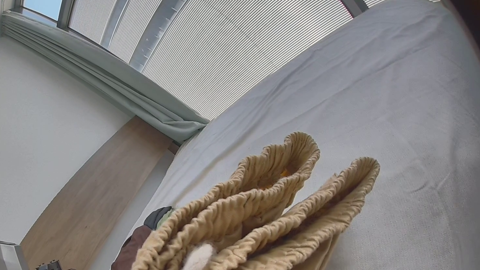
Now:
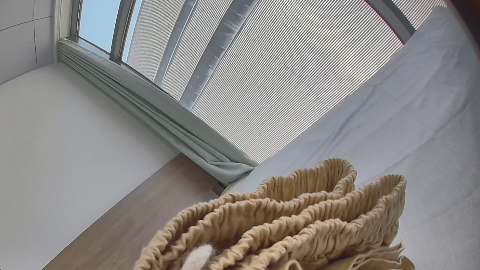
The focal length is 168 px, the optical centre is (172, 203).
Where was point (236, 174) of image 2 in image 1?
[189, 132]
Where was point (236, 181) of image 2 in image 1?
[189, 139]
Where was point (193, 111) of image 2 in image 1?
[143, 73]
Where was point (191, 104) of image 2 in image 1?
[141, 66]
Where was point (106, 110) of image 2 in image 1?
[55, 79]
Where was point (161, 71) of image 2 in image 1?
[108, 34]
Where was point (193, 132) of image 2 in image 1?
[146, 94]
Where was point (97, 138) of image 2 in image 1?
[50, 108]
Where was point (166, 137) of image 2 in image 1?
[120, 101]
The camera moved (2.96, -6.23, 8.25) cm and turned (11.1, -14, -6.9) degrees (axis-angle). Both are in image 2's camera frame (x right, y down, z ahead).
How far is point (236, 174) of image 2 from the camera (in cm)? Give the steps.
Same point in image 1: (189, 132)
Lens distortion: small
With the camera's turn undone = (189, 132) rotated by (-11.1, 14, 6.9) degrees = (237, 170)
Disparity in y = 170 - 174 = -4 px, too small to triangulate
Depth: about 110.2 cm
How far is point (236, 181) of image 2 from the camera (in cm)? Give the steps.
Same point in image 1: (189, 139)
Lens distortion: small
With the camera's turn undone = (189, 139) rotated by (-11.1, 14, 6.9) degrees = (236, 176)
Disparity in y = 176 - 181 = -5 px, too small to triangulate
Depth: about 115.9 cm
